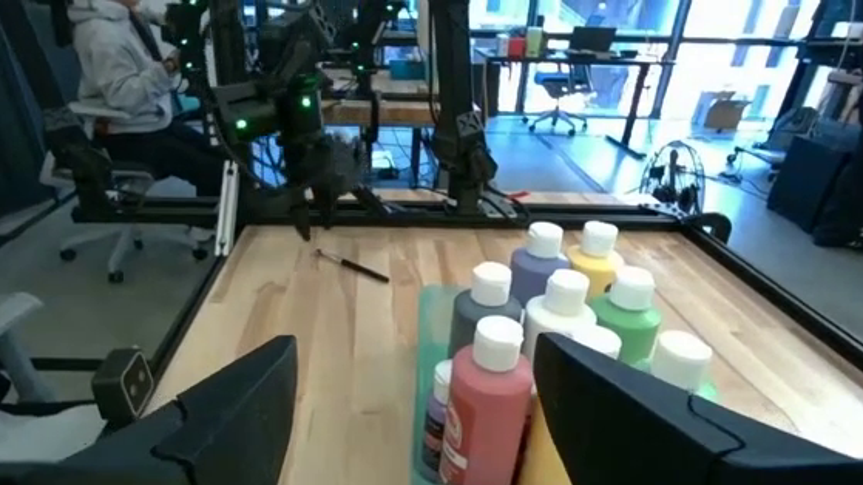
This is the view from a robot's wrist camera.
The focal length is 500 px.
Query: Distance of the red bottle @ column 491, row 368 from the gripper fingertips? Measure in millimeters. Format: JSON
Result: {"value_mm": 193}
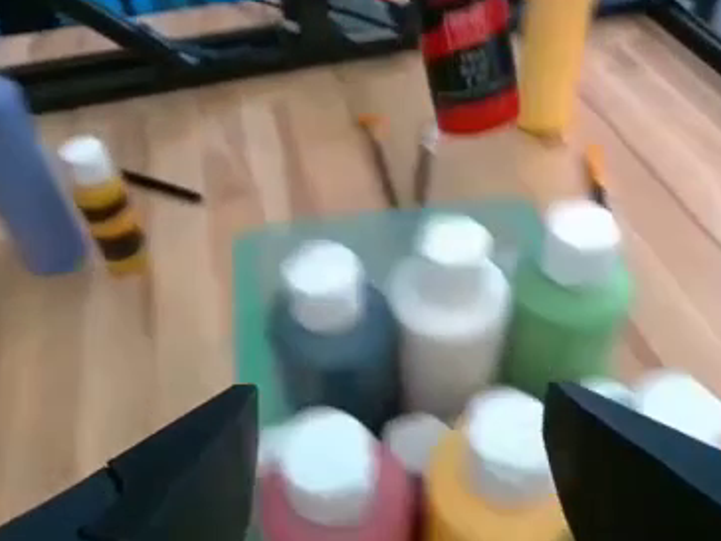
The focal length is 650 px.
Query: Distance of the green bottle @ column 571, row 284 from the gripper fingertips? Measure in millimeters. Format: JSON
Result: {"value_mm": 159}
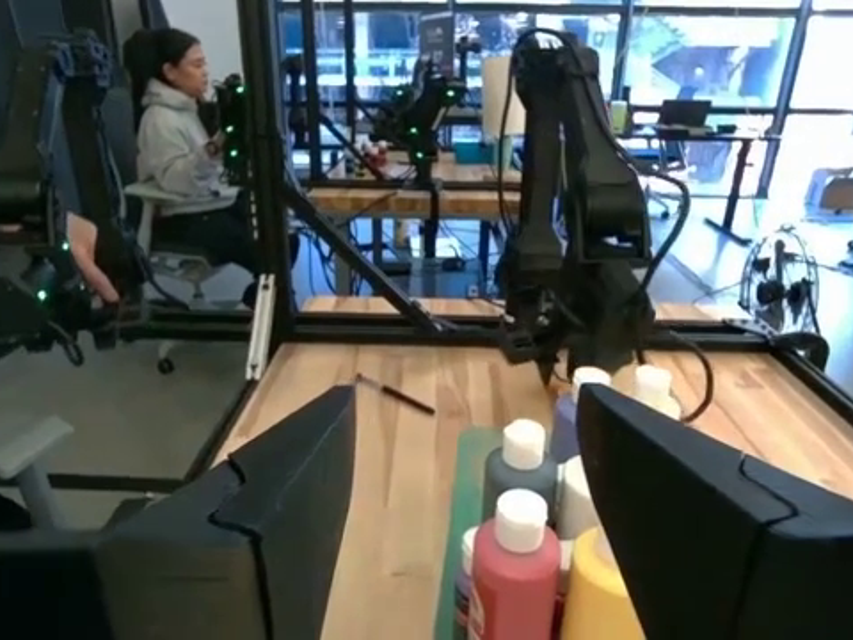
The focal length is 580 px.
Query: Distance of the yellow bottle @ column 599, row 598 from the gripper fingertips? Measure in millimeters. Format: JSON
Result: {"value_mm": 247}
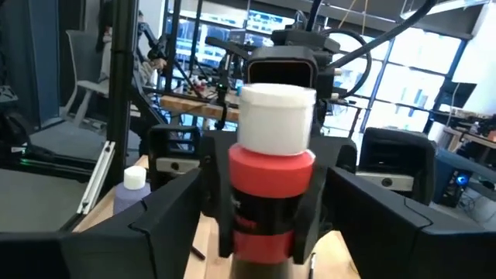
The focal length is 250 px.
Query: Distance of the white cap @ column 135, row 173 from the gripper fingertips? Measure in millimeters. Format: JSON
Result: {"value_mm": 273}
